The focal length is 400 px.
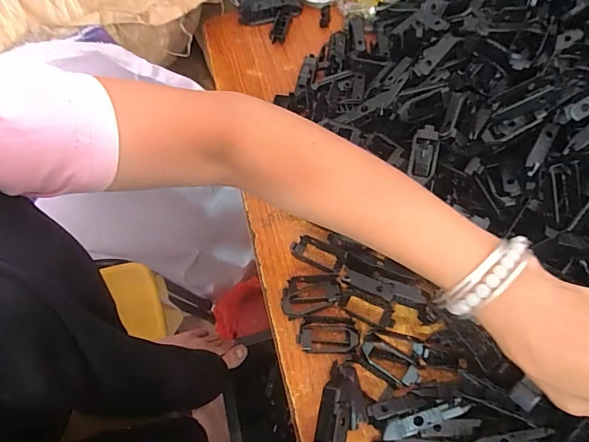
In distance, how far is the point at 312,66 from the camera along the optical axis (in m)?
0.468

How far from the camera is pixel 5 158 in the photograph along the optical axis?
0.640 ft

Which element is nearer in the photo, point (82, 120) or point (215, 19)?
point (82, 120)

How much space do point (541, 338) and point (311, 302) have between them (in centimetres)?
18.5

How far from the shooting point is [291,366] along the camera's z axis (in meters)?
0.322

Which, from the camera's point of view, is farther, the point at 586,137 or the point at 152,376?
the point at 152,376

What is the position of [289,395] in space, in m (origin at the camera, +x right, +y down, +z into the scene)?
(-0.003, 0.142, 0.311)

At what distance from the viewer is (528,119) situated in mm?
305

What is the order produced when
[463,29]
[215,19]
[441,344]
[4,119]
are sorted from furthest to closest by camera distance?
[215,19], [463,29], [441,344], [4,119]

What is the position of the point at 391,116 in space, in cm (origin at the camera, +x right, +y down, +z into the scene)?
(8.9, -9.2, 36.1)

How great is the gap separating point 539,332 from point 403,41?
0.349 meters

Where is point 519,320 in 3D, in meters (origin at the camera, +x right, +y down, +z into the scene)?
(0.125, 0.056, 0.208)

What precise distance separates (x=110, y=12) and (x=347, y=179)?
43.2 cm

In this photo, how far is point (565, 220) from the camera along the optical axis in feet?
1.002

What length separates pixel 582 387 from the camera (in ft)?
0.629

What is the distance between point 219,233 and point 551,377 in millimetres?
722

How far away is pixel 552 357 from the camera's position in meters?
0.199

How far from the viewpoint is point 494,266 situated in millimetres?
215

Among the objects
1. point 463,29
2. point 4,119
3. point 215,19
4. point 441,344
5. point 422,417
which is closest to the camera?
point 4,119

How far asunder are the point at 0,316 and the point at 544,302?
28.0 cm

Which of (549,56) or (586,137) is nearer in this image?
(586,137)

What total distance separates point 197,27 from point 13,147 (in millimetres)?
401

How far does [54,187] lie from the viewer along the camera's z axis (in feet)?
0.702
